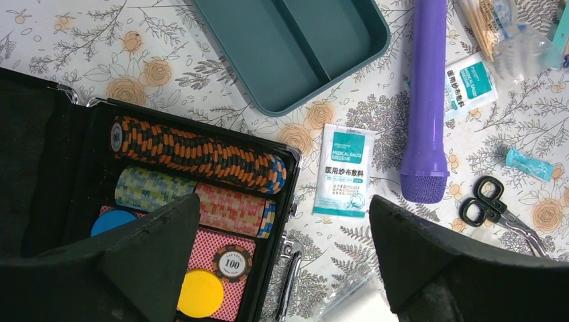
the point at (325,151) observed depth:
31.7 cm
the point at (360,217) camera distance:
33.0 cm
viewer distance to the point at (235,38):
30.1 cm
the point at (23,64)/the point at (138,258) closer to camera:
the point at (138,258)
farthest of the point at (413,117) and the point at (131,227):
the point at (413,117)
